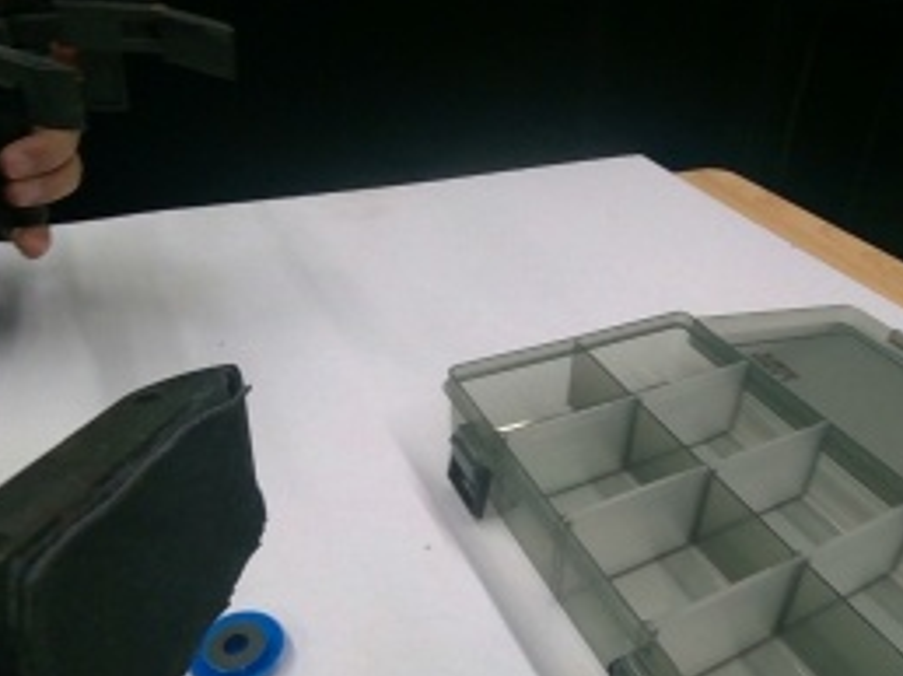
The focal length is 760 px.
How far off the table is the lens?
~22.8cm.
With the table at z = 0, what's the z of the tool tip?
~16.3cm.
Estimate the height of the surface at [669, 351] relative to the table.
~2.2cm.
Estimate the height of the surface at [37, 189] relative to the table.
~7.6cm.
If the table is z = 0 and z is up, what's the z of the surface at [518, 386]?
~2.5cm.
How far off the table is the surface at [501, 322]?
~0.0cm.
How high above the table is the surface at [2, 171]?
~8.6cm.
